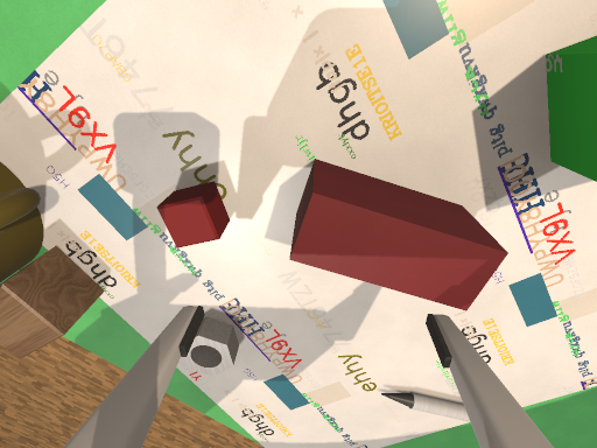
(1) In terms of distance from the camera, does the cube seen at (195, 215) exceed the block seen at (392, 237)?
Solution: yes
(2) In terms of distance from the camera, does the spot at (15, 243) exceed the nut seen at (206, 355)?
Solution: no
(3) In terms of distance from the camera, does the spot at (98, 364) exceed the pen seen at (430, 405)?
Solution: yes
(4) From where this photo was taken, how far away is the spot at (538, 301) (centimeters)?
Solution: 19.5
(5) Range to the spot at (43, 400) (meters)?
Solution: 1.300
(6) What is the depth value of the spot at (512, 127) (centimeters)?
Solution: 15.2
